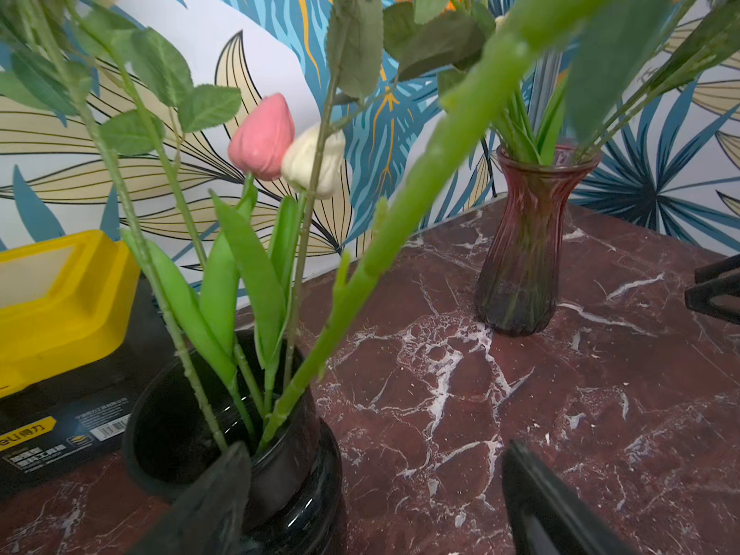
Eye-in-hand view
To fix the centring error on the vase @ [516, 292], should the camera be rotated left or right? right
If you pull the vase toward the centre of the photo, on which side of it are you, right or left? left
